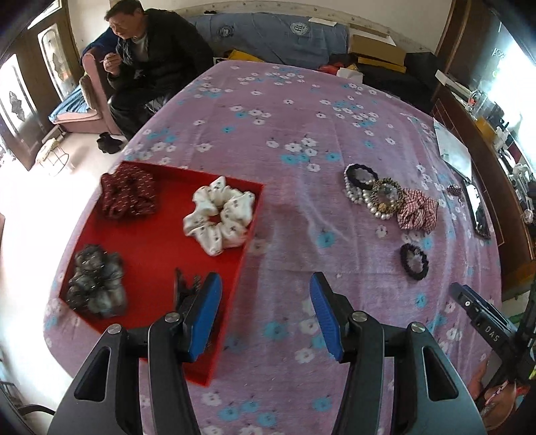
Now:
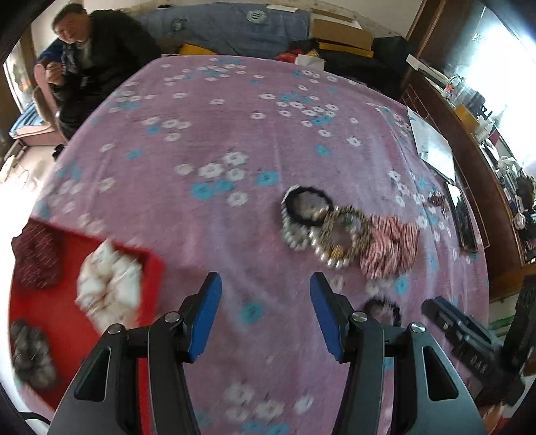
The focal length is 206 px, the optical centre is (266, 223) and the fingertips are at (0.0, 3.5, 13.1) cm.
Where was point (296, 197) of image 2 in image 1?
[353, 170]
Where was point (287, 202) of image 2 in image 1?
[347, 173]
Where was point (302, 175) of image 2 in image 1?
[356, 158]
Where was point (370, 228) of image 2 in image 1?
[403, 194]
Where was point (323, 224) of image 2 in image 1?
[372, 188]
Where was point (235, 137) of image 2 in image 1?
[306, 128]
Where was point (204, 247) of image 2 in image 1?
[293, 194]
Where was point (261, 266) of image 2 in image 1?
[332, 210]
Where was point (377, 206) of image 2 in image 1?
[407, 186]
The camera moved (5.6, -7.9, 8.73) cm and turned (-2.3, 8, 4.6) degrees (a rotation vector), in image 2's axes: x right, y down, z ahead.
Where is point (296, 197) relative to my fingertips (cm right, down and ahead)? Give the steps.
Same point in image 1: (353, 170)
Lens distortion: too large to triangulate
Depth ≈ 23.5 cm
Right of the camera = (x - centre x) * depth / focal length = (296 - 266) * 23.5 / 206 = 3.4 cm
Down from the camera = (y - centre y) * depth / focal length = (197 - 223) * 23.5 / 206 = -3.0 cm
Offset = (right, down, depth) - fingertips = (3.4, -3.0, 23.5) - (0.0, 3.5, 13.1) = (3.4, -6.5, 10.4) cm
Would closing now pinch that exact spot? no
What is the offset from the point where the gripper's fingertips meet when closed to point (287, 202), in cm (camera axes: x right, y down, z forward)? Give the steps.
Same point in image 1: (347, 173)
Lens distortion: too large to triangulate
Depth ≈ 22.8 cm
Right of the camera = (x - centre x) * depth / focal length = (287 - 266) * 22.8 / 206 = 2.3 cm
Down from the camera = (y - centre y) * depth / focal length = (202 - 223) * 22.8 / 206 = -2.3 cm
Offset = (right, down, depth) - fingertips = (2.3, -2.3, 22.8) - (0.0, 3.5, 13.1) = (2.3, -5.8, 9.7) cm
Would closing now pinch that exact spot? no
